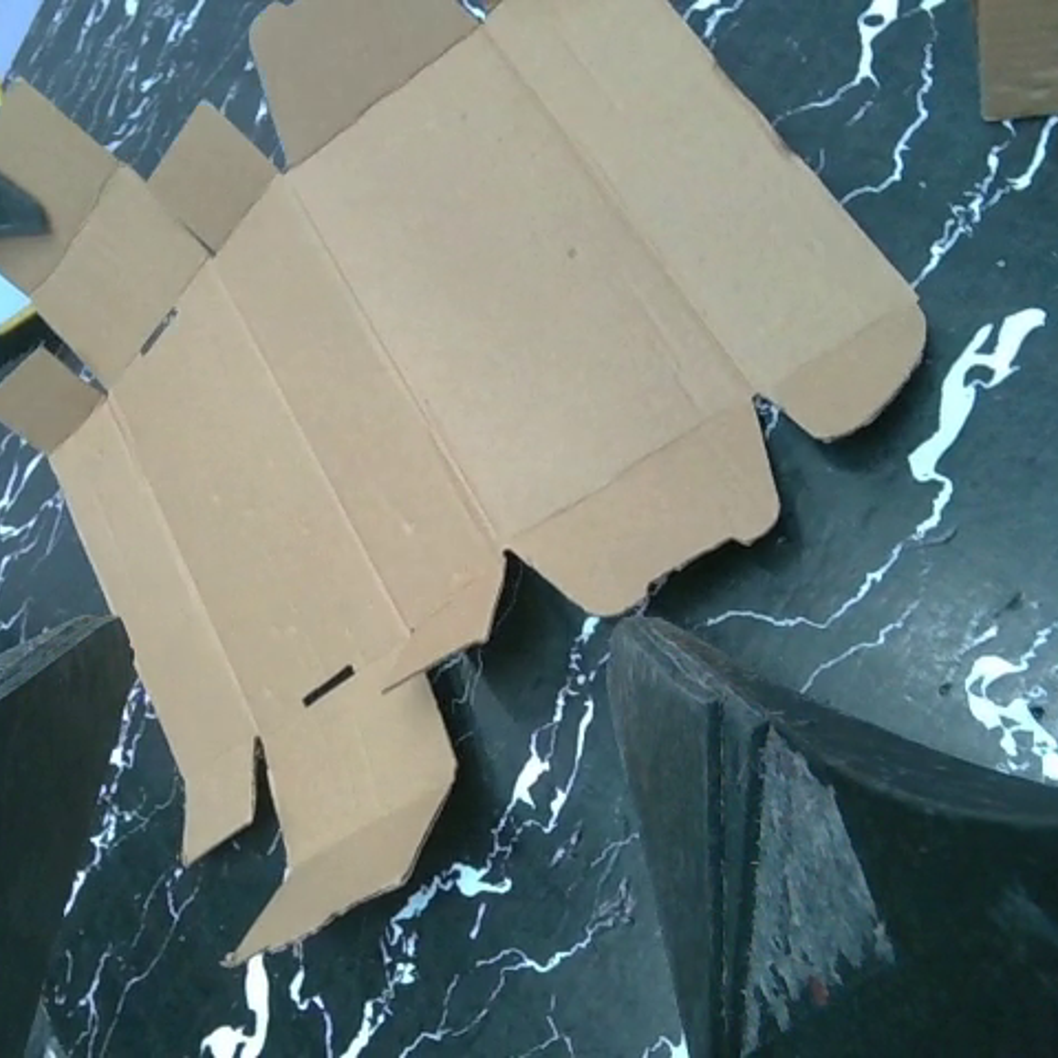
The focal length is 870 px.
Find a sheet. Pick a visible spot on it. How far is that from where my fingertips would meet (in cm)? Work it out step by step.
Where the fingertips would meet: pixel (362, 635), depth ≈ 14.9 cm
Sheet: pixel (452, 331), depth ≈ 31.3 cm
Forward = object depth − fingertip depth = 31.3 − 14.9 = 16.4 cm
Right of the fingertips ≈ 2.4 cm
Down from the fingertips ≈ -9.1 cm
Total distance = √(forward² + right² + down²) = √(16.4² + 2.4² + (-9.1)²) = 18.9 cm
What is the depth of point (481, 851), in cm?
28.2
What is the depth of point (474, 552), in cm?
30.2
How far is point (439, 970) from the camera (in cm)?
28.0
